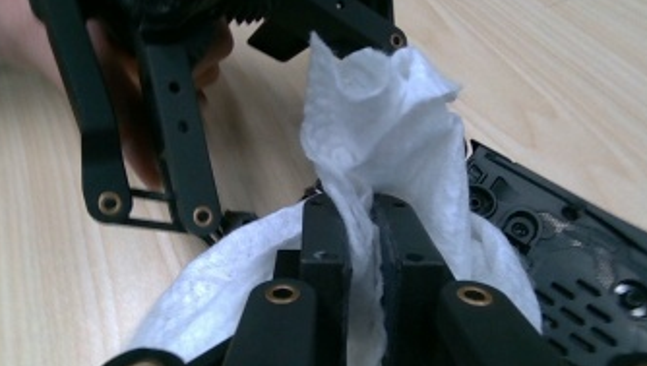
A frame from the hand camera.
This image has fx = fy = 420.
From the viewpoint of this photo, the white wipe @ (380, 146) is 10 cm away.
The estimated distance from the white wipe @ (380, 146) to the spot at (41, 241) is 14 cm.
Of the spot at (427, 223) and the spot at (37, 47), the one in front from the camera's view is the spot at (427, 223).
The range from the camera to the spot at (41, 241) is 16 cm.
